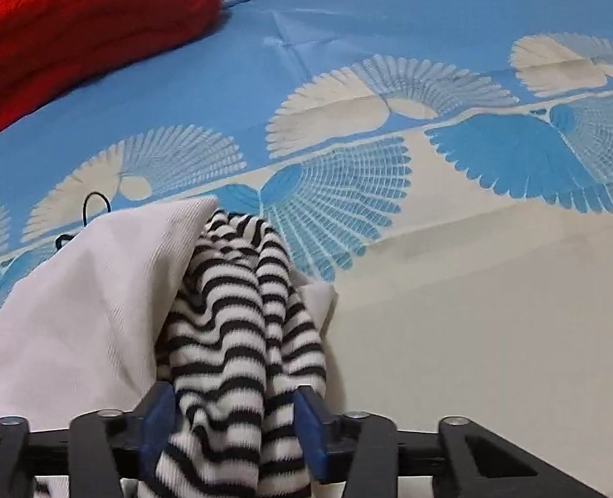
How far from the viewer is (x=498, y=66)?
0.469m

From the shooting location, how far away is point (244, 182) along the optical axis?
1.370ft

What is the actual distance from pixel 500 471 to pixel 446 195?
0.297 meters

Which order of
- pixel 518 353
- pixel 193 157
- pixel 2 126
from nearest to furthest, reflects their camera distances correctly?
pixel 518 353 → pixel 193 157 → pixel 2 126

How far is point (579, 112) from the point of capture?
388 millimetres

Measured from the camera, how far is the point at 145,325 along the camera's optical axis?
184mm

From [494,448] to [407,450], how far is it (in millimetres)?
19

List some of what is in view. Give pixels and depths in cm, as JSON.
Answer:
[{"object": "red folded blanket", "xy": [77, 25], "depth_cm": 63.7}]

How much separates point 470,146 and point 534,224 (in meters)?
0.106

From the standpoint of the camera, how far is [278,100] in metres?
0.506

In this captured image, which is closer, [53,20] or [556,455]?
[556,455]

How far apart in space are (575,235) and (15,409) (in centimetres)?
38.0

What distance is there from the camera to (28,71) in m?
0.673

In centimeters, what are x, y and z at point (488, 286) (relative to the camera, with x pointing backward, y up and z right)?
(-28.6, -2.3, 12.4)

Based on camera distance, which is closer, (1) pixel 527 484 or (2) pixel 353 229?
(1) pixel 527 484

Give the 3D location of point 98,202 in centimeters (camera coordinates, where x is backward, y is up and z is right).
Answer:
(-45.7, 5.5, -22.8)

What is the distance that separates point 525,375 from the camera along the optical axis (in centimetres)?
24.0

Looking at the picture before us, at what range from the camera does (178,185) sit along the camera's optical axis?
44.0 centimetres
